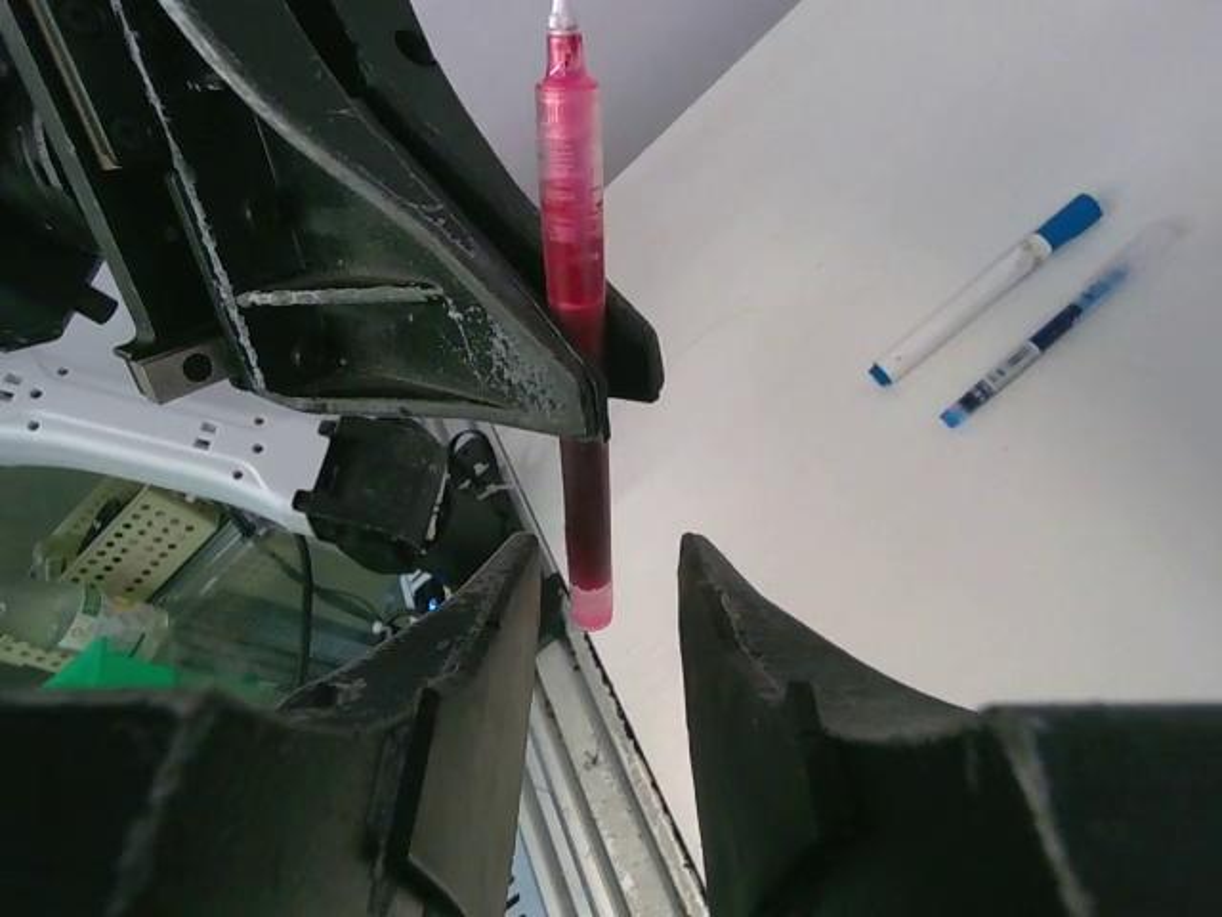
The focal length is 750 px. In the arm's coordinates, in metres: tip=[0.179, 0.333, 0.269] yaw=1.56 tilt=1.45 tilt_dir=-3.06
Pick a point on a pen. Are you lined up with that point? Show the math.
Pen: pixel (1156, 237)
Where the gripper would land if it went straight down: (607, 542)
Offset right in the image ≈ 0.155 m
Offset up in the image ≈ 0.224 m
Image right, in the arm's axes = (cos(yaw), sin(yaw)) = (cos(1.56), sin(1.56)) = (0.011, 1.000)
Image up, in the arm's axes = (-sin(yaw), cos(yaw)) = (-1.000, 0.011)
Move = offset right * image right + offset up * image up = 0.155 * (0.011, 1.000) + 0.224 * (-1.000, 0.011) = (-0.222, 0.157) m
New position = tip + move = (0.179, 0.333) + (-0.222, 0.157) = (-0.043, 0.490) m
Length of the move = sqrt((-0.222)^2 + 0.157^2) = 0.272 m
Lined up (within 0.02 m)? 0.272 >= 0.02, so no
